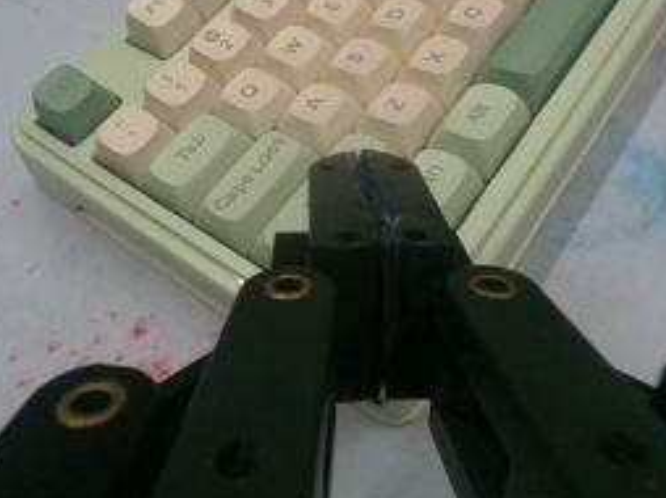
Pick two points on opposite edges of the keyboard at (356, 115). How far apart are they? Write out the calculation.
Real size ≈ 16.6 cm
Edge pixels: (22, 115), (607, 115)
Apparent size = 607 - 22 = 585 px
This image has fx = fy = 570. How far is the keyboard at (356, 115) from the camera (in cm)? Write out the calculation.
Depth = focal length × real size / apparent size = 570 × 16.6 / 585 = 16.2 cm
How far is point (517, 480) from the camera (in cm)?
6.0
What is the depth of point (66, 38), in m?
0.239
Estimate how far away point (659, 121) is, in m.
0.159
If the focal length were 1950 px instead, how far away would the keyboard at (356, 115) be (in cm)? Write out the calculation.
Depth = focal length × real size / apparent size = 1950 × 16.6 / 585 = 55.3 cm
